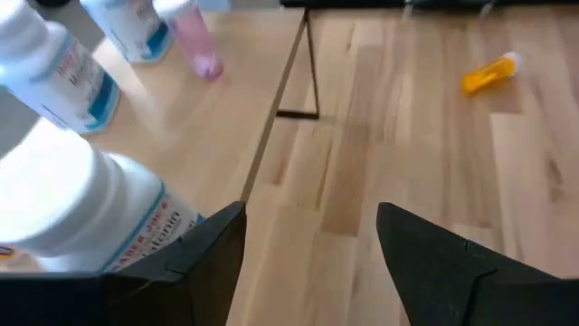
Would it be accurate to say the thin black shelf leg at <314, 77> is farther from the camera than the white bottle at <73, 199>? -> yes
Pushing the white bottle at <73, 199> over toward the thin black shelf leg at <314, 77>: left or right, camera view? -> right
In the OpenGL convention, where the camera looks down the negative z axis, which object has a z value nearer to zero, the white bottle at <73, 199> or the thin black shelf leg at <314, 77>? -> the white bottle
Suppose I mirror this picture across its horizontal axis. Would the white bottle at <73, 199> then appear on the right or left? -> left
